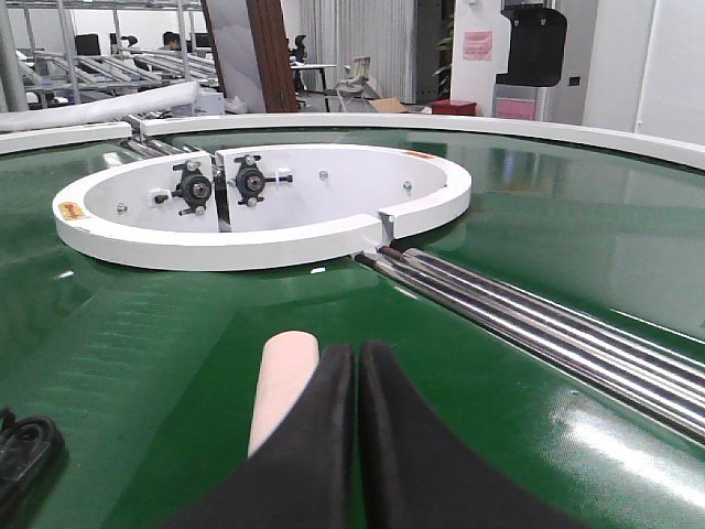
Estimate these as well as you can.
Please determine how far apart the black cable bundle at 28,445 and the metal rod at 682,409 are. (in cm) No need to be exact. roughly 44 centimeters
